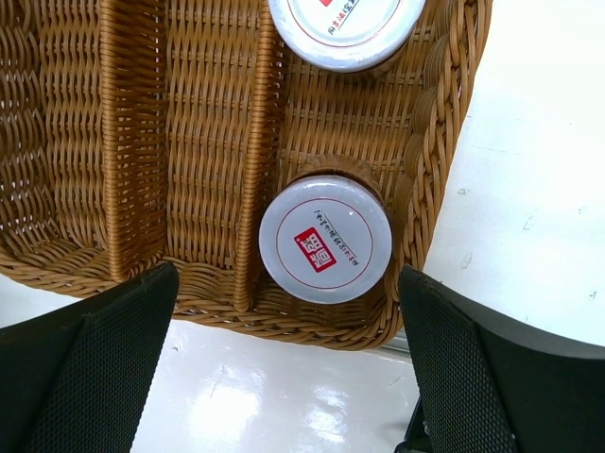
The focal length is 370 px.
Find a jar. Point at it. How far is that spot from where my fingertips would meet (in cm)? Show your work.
Where the fingertips would meet: pixel (287, 273), depth ≈ 14.9 cm
Jar: pixel (324, 250), depth ≈ 17.0 cm
Ahead = object depth - fingertip depth = 17.0 - 14.9 = 2.1 cm
Right of the fingertips ≈ 1.6 cm
Down from the fingertips ≈ -0.8 cm
Distance = √(ahead² + right² + down²) = √(2.1² + 1.6² + (-0.8)²) = 2.8 cm
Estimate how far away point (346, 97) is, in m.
0.24
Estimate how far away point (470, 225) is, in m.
0.26
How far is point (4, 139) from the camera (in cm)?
24.7
